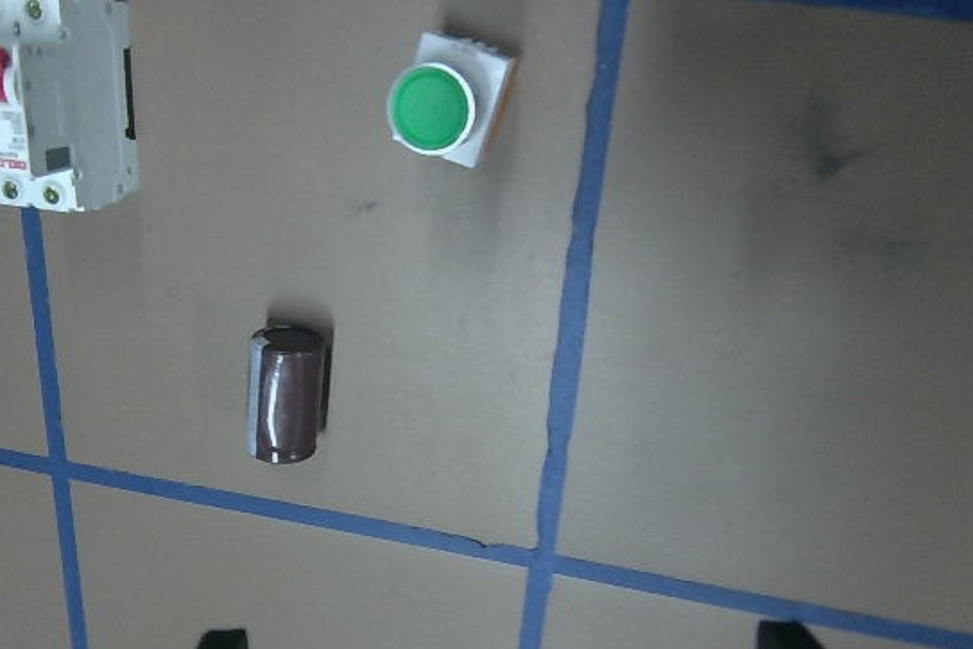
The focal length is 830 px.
Does the capacitor fit in 5.5 centimeters of space side to side? -> yes
how long is the capacitor
[cm] -> Roughly 5.6 centimeters.
depth of the capacitor
[cm] -> Somewhere near 32.7 centimeters.
